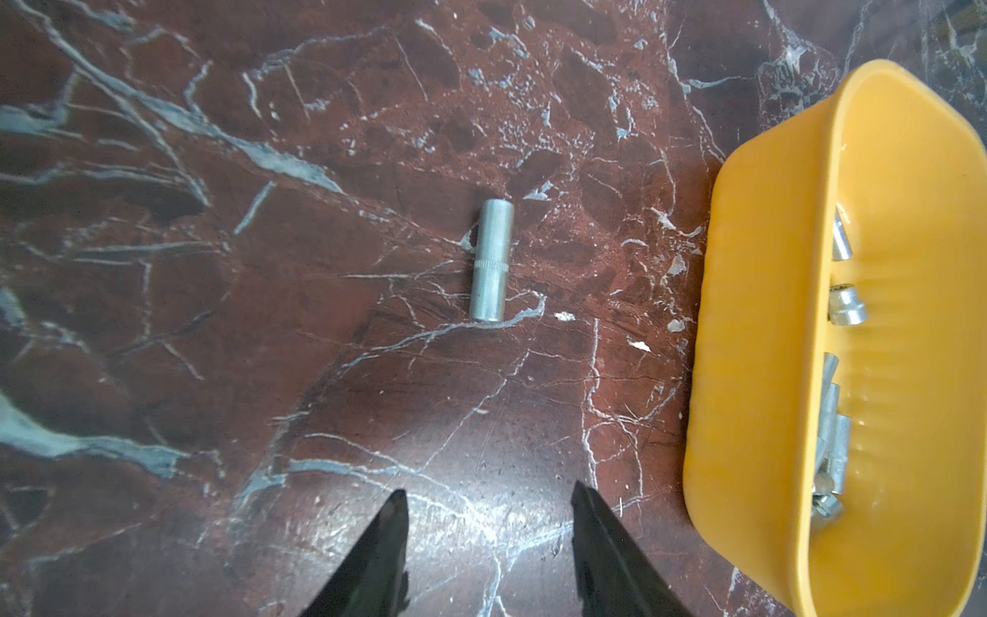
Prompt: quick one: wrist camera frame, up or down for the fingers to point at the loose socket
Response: Up

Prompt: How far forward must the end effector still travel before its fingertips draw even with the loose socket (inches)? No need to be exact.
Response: Approx. 3 inches

